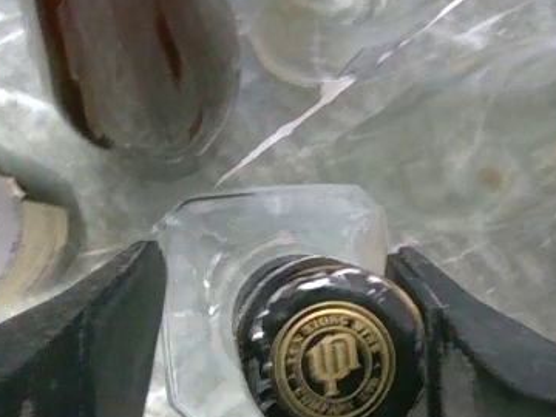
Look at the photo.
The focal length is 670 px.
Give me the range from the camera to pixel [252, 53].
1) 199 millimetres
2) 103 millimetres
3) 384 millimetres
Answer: 3
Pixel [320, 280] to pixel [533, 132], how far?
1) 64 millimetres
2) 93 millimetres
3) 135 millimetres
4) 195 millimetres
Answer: 2
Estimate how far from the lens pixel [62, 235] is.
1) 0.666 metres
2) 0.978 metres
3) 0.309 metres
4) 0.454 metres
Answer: 3
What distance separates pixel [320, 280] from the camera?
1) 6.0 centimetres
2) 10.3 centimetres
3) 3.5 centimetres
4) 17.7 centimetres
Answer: 2
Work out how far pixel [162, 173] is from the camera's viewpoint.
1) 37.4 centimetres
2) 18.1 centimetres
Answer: 1
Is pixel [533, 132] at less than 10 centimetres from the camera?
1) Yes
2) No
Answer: 2
